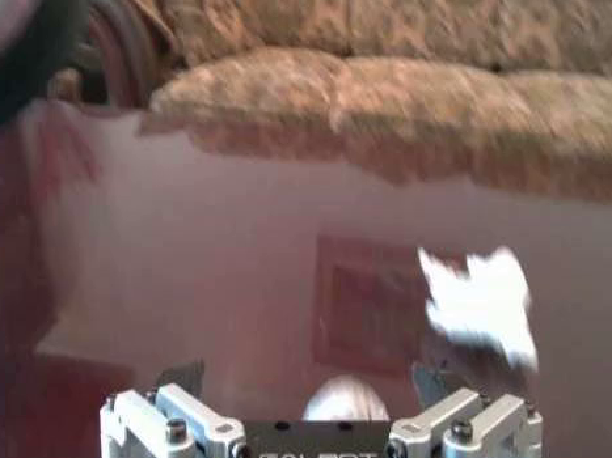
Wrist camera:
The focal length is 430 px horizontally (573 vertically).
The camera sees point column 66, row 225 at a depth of 0.518 m.
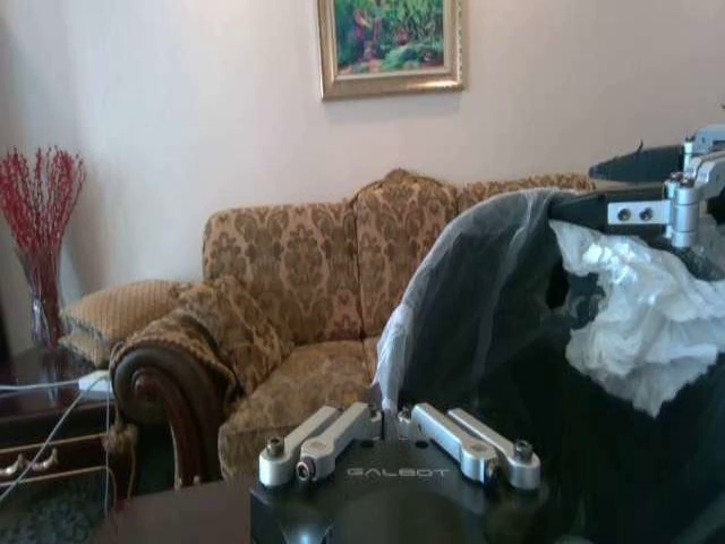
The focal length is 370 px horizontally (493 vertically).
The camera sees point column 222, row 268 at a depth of 1.760 m.
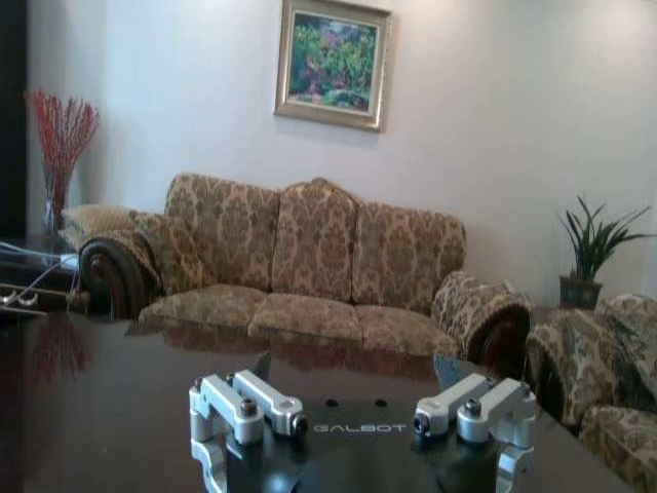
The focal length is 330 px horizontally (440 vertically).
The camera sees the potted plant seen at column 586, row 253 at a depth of 2.368 m.
